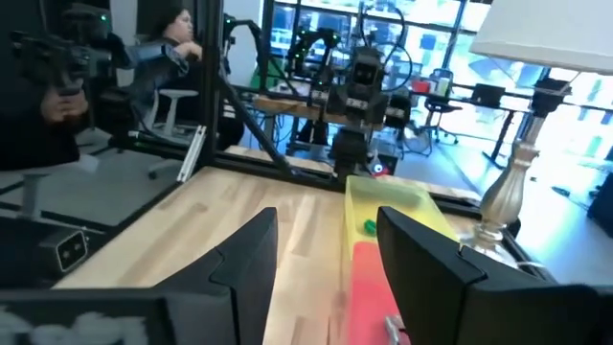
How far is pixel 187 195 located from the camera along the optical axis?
0.67 metres

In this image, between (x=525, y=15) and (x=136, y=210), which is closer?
(x=525, y=15)

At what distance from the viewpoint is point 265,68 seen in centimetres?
225.7

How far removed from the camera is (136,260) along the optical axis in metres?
0.47

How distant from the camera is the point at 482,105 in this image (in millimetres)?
3638

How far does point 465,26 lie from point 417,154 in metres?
1.92

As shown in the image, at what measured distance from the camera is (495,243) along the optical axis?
0.53m

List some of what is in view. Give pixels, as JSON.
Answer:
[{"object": "table", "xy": [283, 216]}]

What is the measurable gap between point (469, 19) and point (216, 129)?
4428mm

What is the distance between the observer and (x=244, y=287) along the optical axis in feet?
0.21

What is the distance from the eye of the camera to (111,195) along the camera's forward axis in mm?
623

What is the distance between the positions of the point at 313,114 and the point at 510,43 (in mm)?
1354

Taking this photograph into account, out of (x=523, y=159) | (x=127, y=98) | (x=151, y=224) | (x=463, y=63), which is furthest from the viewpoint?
(x=463, y=63)

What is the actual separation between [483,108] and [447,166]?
0.99m

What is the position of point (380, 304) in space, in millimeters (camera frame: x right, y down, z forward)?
(110, 196, 457)

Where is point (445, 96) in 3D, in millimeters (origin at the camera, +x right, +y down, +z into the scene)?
(1608, -856, 3559)

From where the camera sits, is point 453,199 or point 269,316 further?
point 453,199

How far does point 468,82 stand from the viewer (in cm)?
402.4
